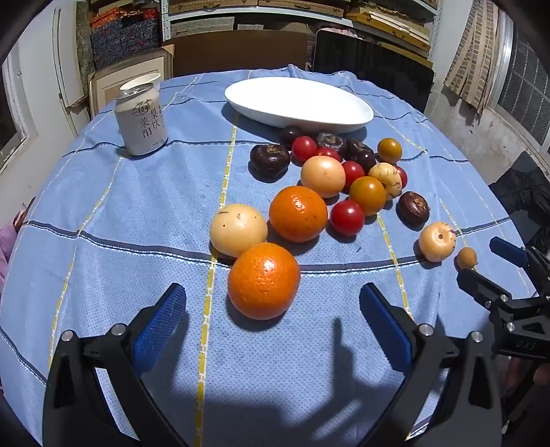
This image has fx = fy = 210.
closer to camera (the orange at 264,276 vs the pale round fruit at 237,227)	orange
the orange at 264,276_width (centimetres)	3.8
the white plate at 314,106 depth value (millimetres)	346
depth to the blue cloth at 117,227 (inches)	6.6
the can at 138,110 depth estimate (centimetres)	18.5
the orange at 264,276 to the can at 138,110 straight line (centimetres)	23.6
